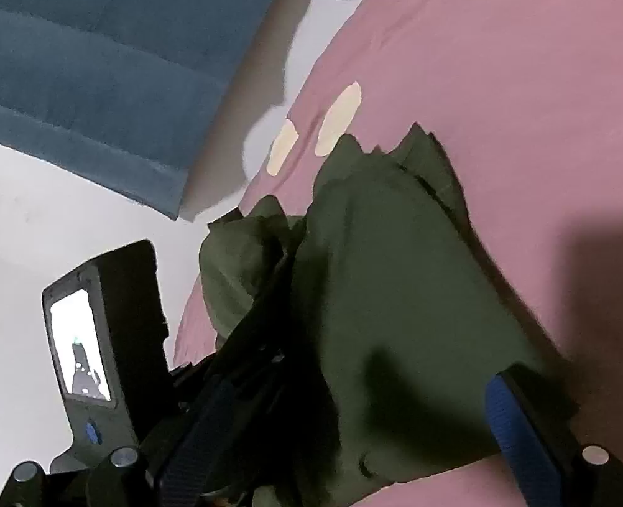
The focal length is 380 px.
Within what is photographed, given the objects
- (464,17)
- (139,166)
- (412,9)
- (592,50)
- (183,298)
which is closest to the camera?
(592,50)

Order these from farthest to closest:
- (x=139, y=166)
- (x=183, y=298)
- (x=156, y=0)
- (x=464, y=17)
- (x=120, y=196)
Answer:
(x=183, y=298) → (x=120, y=196) → (x=139, y=166) → (x=156, y=0) → (x=464, y=17)

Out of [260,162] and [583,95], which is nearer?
[583,95]

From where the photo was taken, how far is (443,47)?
0.288 metres

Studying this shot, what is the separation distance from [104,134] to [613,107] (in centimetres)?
92.6

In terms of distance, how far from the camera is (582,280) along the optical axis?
0.406 feet

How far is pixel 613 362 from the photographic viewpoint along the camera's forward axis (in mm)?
99

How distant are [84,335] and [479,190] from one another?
0.207m

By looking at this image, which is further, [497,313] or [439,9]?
[439,9]

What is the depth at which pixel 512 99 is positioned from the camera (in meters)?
0.196

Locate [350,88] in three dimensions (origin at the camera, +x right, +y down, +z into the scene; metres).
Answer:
(0.044, -0.208, 0.450)

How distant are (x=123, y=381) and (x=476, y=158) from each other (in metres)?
0.215

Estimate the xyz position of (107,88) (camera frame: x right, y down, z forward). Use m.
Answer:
(-0.461, -0.365, 0.707)

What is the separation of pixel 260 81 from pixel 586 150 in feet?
2.646

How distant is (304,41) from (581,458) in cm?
86.4

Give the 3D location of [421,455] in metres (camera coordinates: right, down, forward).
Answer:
(0.046, 0.089, 0.147)

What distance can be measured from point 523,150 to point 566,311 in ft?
0.309

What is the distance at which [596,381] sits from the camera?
103 mm

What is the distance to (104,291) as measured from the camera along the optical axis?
0.393ft

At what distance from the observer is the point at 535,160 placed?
0.168 metres

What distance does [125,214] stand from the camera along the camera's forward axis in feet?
3.605

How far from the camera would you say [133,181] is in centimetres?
91.6

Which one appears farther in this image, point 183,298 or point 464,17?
point 183,298
